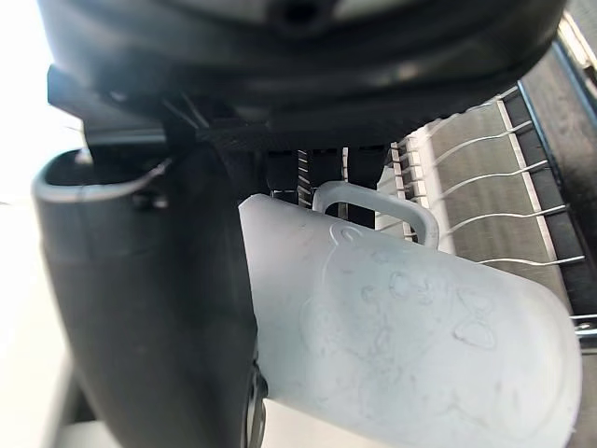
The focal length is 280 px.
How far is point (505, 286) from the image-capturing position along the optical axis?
0.08m

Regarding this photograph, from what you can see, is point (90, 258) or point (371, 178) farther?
point (371, 178)

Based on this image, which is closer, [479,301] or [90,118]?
[90,118]

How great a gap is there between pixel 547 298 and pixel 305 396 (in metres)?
0.08

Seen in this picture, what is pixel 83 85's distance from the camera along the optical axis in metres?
0.05

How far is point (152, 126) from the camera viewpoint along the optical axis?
51 mm

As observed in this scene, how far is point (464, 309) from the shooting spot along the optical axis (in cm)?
7.8

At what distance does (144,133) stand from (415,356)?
8.0 centimetres

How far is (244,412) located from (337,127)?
7.1cm

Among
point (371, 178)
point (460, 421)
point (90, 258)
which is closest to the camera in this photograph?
point (90, 258)

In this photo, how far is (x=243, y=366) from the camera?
2.62 inches

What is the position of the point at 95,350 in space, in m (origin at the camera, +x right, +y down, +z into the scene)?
(-0.036, 0.021, 0.050)

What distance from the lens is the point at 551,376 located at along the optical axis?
2.77 inches

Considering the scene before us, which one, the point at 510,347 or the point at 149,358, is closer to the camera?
the point at 149,358

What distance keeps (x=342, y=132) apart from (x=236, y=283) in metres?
0.05

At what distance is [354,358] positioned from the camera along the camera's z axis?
7.4 centimetres

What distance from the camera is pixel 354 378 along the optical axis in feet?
0.24

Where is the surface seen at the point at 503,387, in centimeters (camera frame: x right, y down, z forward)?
(5.0, 3.9, 7.0)

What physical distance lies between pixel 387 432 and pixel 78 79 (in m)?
0.10

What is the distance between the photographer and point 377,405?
72mm

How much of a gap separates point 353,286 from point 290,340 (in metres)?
0.02

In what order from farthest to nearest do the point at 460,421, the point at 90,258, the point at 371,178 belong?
the point at 371,178, the point at 460,421, the point at 90,258

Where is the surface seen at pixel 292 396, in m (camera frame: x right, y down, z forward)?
(-0.003, 0.045, 0.076)
